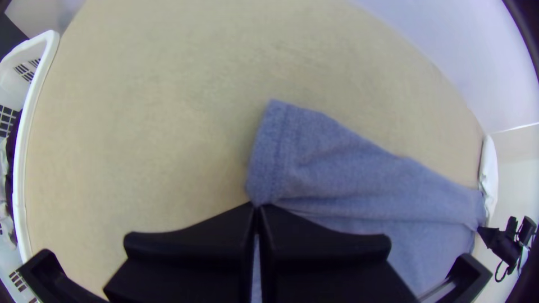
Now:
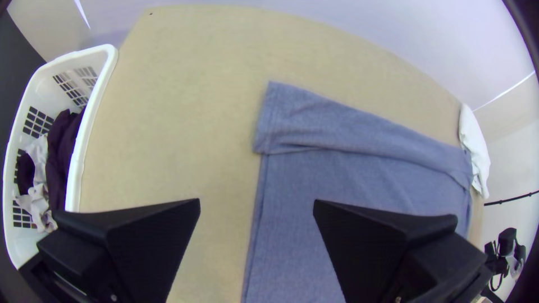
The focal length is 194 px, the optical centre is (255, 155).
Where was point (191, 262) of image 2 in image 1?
out of view
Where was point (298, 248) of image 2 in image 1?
out of view
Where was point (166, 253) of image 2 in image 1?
on the gripper
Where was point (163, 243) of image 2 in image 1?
on the gripper
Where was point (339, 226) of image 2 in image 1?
on the gripper
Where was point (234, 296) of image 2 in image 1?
out of view
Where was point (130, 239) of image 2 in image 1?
on the gripper
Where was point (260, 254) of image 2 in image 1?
out of view
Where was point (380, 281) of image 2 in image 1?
on the gripper
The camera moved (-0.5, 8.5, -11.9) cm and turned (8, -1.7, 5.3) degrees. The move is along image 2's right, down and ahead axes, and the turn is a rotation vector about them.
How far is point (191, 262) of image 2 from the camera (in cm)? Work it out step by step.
In image 1: out of view, so can't triangulate
Depth: about 20.1 cm
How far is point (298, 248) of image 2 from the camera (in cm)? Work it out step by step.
In image 1: out of view, so can't triangulate
Depth: about 22.1 cm
